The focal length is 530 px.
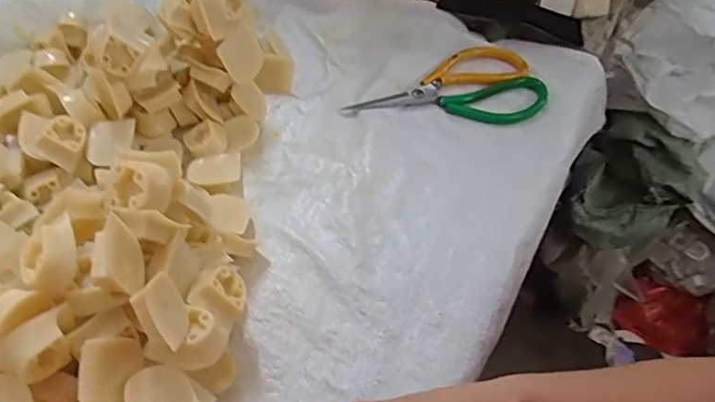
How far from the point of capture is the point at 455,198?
486mm

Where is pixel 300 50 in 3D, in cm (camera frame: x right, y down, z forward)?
(-6.6, -16.2, 58.8)

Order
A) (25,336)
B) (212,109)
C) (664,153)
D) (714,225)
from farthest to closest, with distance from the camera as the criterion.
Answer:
(714,225) → (664,153) → (212,109) → (25,336)

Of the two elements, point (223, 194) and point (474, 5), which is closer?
point (223, 194)

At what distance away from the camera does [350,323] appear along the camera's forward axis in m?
0.405

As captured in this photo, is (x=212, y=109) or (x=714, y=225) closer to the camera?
(x=212, y=109)

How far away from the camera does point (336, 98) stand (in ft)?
1.804

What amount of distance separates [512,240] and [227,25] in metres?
0.302

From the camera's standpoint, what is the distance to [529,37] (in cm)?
61.2

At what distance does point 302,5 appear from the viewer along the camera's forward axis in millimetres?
618

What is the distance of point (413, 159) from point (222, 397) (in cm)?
27.0

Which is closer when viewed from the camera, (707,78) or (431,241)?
(431,241)

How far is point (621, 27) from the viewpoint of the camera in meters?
0.761

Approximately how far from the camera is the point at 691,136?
0.956 metres

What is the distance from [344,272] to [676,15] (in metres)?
0.866

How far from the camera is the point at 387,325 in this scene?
40.6 cm

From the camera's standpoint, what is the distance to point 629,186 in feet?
3.430

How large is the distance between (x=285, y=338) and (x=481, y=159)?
0.250 metres

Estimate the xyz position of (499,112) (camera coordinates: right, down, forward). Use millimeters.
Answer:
(134, -85, 553)

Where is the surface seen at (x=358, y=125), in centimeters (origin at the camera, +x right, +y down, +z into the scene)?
(-0.3, -7.2, 52.6)

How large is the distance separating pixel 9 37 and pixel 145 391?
0.464m

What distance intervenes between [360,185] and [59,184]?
0.255m

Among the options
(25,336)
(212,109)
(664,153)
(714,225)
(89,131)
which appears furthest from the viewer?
(714,225)
